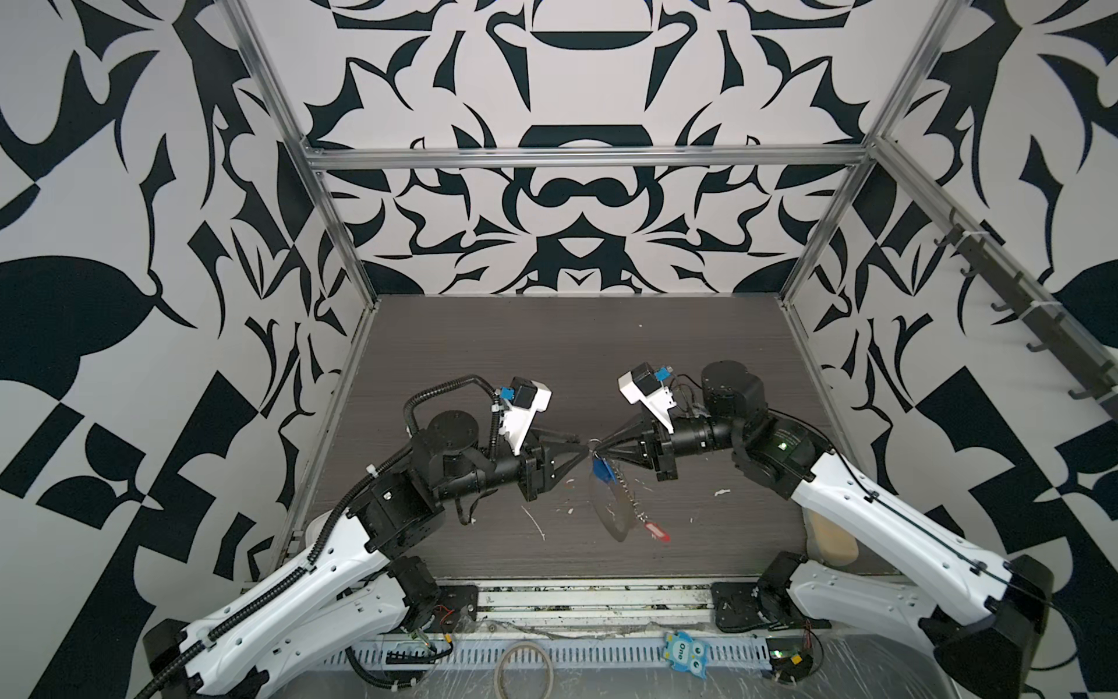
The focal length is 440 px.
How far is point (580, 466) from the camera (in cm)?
60.2
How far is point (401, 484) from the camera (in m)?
0.512
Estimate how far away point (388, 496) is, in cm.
49.8
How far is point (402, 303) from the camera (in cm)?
123.1
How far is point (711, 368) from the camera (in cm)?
55.0
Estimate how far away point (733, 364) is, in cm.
54.9
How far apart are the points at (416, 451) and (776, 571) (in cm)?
57.4
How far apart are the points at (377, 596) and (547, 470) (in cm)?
30.1
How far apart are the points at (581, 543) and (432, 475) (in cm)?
44.9
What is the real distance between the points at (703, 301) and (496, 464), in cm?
88.8
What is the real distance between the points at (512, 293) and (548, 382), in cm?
71.9
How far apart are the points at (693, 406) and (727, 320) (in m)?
0.721
